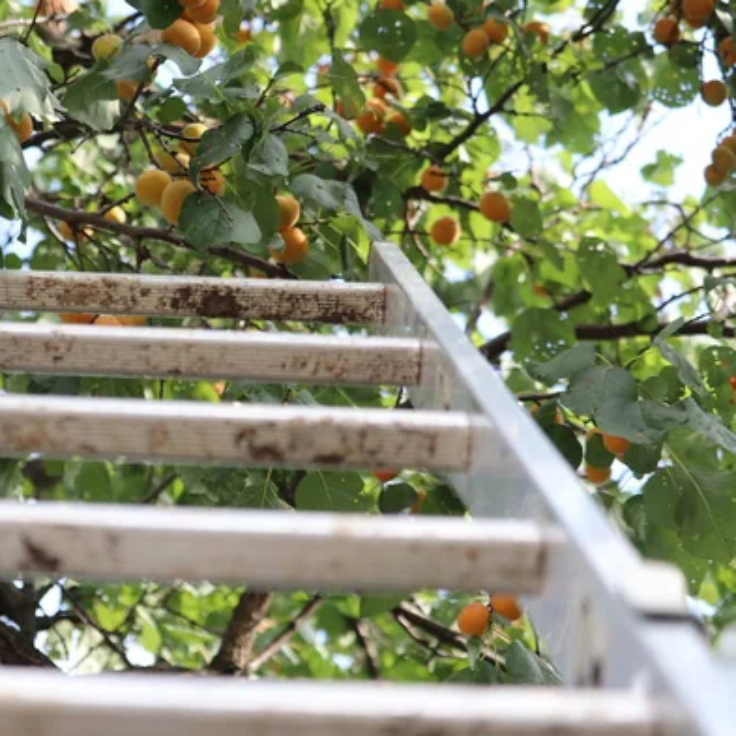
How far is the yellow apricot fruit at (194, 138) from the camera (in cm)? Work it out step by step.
Endpoints: (201, 122), (182, 150)
Physical size: about 6.2 cm
Apparent size = sqrt((201 - 182)^2 + (150 - 122)^2) = 34 px
Focal length: about 1520 px
Depth = focal length * physical size / apparent size = 1520 * 6.2 / 34 = 277.2 cm
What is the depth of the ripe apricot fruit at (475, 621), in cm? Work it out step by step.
Endpoints: (473, 602), (473, 636)
Physical size: about 6.3 cm
Apparent size = 636 - 602 = 34 px
Depth = focal length * physical size / apparent size = 1520 * 6.3 / 34 = 281.6 cm
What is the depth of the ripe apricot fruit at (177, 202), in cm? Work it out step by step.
Endpoints: (188, 180), (166, 220)
Physical size: about 8.0 cm
Apparent size = sqrt((188 - 166)^2 + (220 - 180)^2) = 46 px
Depth = focal length * physical size / apparent size = 1520 * 8.0 / 46 = 264.3 cm
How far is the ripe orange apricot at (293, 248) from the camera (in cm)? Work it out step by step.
Endpoints: (290, 226), (290, 265)
Physical size: about 7.1 cm
Apparent size = 265 - 226 = 39 px
Depth = focal length * physical size / apparent size = 1520 * 7.1 / 39 = 276.7 cm
